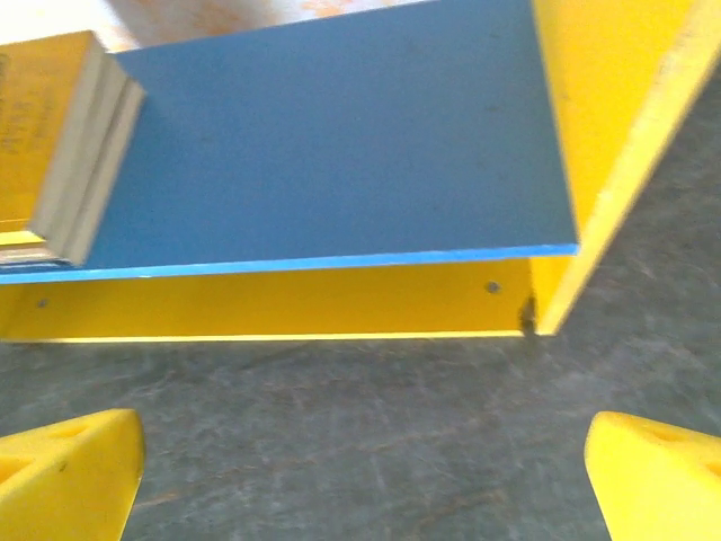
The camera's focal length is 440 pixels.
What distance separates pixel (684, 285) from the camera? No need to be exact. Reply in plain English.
33 cm or so.
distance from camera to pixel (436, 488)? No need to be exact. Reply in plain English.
Maybe 30 cm.
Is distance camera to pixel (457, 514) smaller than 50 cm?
Yep.
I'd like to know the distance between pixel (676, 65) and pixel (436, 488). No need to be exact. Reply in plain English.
About 28 cm apart.
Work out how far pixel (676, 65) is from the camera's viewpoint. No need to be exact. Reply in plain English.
Looks like 12 cm.
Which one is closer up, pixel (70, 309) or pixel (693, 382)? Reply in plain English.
Pixel (693, 382) is nearer.
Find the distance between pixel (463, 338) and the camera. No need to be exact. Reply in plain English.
About 34 cm.
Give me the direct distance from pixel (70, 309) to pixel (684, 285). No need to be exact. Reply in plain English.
It's about 53 cm.
